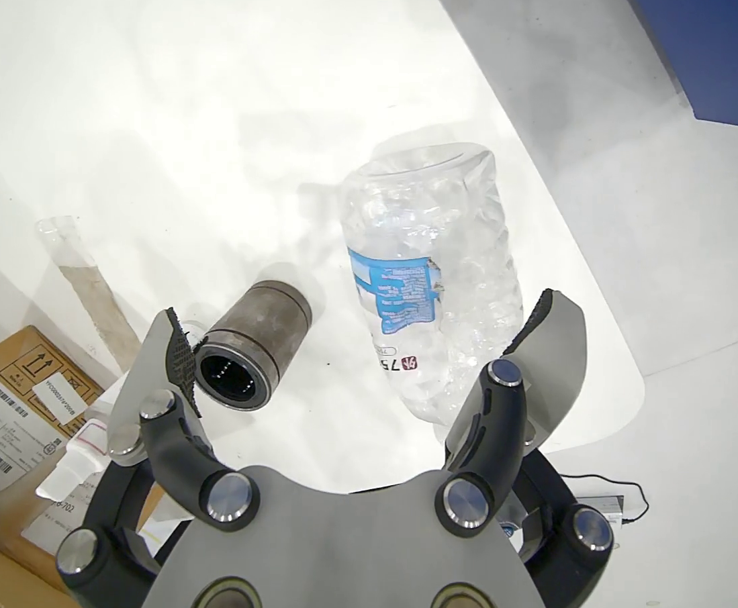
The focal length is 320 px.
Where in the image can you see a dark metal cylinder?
(258, 345)

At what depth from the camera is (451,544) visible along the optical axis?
5.7 centimetres

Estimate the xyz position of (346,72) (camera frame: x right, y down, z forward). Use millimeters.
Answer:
(-12, -109, 143)

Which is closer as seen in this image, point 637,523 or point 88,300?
point 88,300

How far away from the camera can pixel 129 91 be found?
166 mm

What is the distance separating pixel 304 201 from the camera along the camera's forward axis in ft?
0.601

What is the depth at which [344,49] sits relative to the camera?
0.453ft

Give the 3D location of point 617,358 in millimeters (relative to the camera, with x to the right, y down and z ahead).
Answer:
(150, 34, 198)

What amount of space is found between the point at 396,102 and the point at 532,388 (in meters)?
0.136

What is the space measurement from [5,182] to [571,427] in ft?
1.536

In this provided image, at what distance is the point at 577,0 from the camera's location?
0.557m

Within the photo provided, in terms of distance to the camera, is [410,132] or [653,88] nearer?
[410,132]

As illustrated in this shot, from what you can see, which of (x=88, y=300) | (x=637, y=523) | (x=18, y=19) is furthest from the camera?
(x=637, y=523)

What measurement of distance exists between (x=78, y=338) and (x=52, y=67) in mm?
253

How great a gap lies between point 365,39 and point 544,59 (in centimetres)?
73.2

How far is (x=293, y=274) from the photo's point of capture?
0.698ft

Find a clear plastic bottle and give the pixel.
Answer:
(438,280)

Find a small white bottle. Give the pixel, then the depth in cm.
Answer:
(64, 466), 16.4 cm

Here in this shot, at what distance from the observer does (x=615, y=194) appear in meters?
0.739

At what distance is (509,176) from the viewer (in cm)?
15.5
